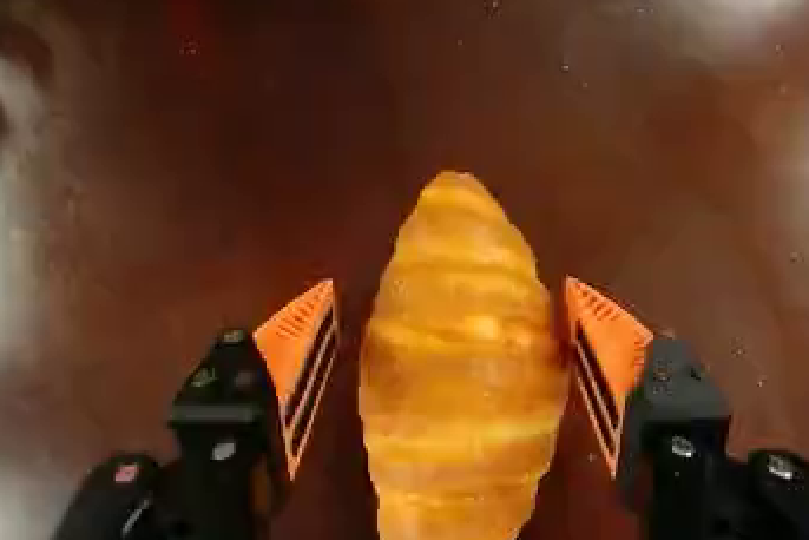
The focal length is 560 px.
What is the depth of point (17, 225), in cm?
24.6
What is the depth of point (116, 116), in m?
0.26
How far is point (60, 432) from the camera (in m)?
0.22
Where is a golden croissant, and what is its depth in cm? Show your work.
Location: (461, 376)
Endpoints: (359, 404), (562, 404)
Size in pixels = 562 - 359 = 203 px
Actual size ≈ 6.1 cm
Depth = focal length * actual size / size in pixels = 560 * 6.1 / 203 = 16.8 cm
